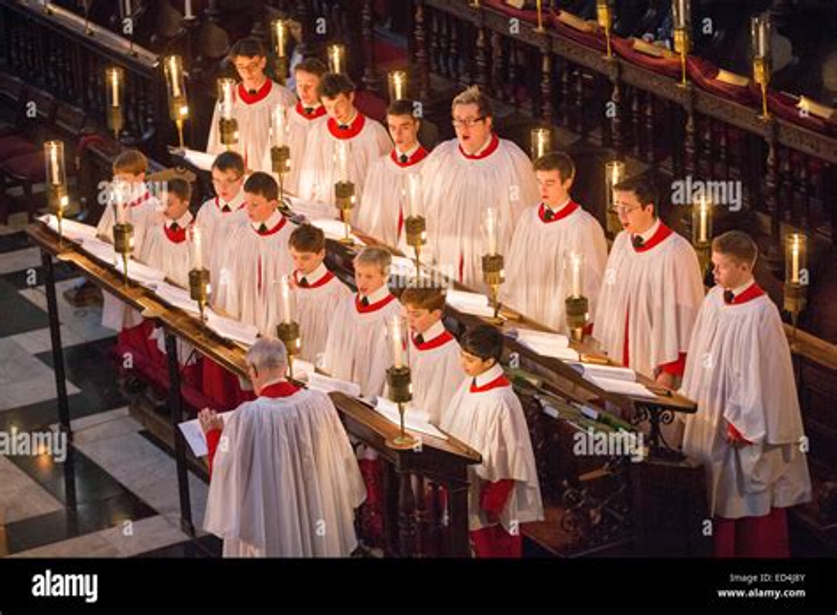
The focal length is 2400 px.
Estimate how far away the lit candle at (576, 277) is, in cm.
1252.7
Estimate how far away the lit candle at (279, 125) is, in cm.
1551.6
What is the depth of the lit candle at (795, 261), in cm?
1290.6
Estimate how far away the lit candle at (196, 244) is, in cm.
1322.7
